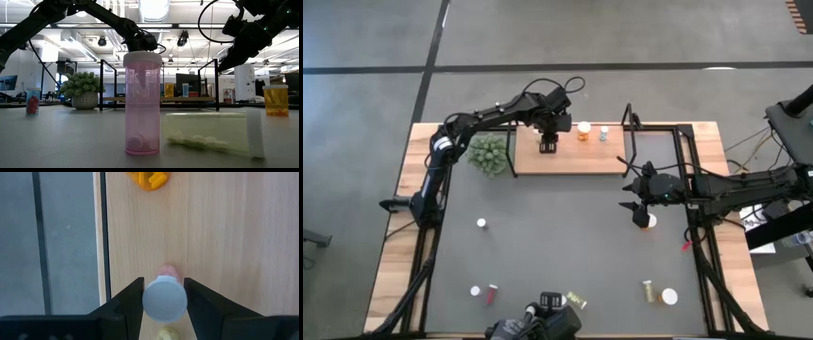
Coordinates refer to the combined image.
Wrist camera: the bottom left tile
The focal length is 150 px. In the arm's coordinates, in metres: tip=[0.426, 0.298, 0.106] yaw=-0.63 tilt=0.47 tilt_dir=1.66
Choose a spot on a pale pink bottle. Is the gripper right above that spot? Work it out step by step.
Pale pink bottle: at (164, 300)
Spot straight below the gripper: (164, 284)
Error right in the picture ≈ 0.006 m
Error up in the picture ≈ -0.006 m
Picture right, in the arm's axes = (cos(yaw), sin(yaw)) = (cos(-0.63), sin(-0.63)) = (0.808, -0.589)
Picture up, in the arm's axes = (-sin(yaw), cos(yaw)) = (0.589, 0.808)
Move = error right × picture right + error up × picture up = 0.006 × (0.808, -0.589) + (-0.006) × (0.589, 0.808) = (0.001, -0.008) m
Goal = tip + move = (0.426, 0.298) + (0.001, -0.008) = (0.427, 0.290) m
Length of the move = √(0.001² + (-0.008)²) = 0.008 m
Lined up (within 0.02 m)? 0.008 < 0.02, so yes
